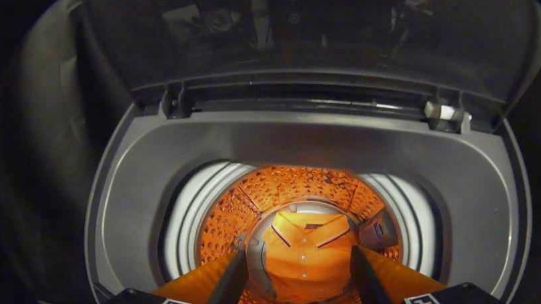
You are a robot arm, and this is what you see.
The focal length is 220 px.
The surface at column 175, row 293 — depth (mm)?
around 81 mm
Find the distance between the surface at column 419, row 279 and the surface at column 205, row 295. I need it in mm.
around 118 mm
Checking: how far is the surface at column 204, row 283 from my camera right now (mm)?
around 96 mm
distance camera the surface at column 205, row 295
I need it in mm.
around 83 mm
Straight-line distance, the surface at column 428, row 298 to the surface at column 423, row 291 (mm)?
around 16 mm
